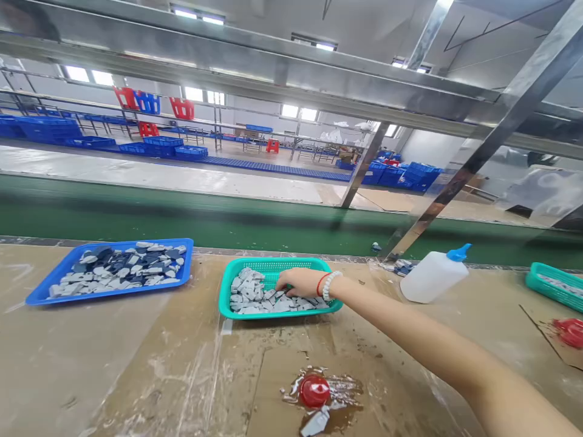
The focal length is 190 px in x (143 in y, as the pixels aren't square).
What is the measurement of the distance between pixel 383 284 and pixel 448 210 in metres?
0.968

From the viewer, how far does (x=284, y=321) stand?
1.121 feet

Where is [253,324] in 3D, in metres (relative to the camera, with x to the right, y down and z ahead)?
(-0.064, 0.243, 0.330)

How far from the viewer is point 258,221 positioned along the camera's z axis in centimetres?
67.8

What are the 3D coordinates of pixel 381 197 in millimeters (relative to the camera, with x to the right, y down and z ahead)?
(481, -151, 1023)

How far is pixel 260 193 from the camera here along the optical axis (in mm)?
906

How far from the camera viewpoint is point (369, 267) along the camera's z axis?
51.4cm

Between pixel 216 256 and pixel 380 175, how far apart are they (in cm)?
410.1

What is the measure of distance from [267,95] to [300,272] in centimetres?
59.0

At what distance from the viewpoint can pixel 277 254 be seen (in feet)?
1.694

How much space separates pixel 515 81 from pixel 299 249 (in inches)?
22.28

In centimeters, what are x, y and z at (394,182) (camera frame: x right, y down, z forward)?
(216.0, -100.3, 400.6)

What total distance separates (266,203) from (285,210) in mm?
83

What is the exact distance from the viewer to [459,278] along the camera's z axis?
356mm

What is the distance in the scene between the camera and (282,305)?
1.110 feet

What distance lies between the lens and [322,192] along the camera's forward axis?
42.66 inches

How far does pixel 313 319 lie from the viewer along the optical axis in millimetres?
356
